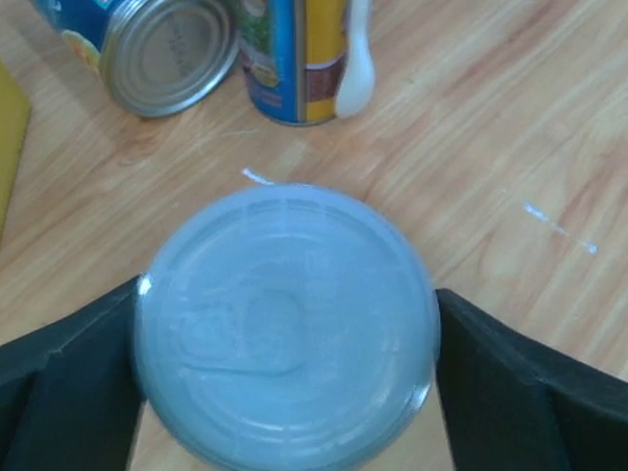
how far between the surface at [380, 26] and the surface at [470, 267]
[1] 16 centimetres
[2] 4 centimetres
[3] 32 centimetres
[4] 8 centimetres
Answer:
1
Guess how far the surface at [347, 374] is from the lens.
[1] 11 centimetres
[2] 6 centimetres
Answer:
1
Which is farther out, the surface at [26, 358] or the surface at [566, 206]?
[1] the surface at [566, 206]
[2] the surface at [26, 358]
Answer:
1
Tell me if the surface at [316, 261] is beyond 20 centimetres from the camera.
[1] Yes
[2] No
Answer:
2
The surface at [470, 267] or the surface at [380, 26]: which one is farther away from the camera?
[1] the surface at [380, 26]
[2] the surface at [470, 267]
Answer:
1
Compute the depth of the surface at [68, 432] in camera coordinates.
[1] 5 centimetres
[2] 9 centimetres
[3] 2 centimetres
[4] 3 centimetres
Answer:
2
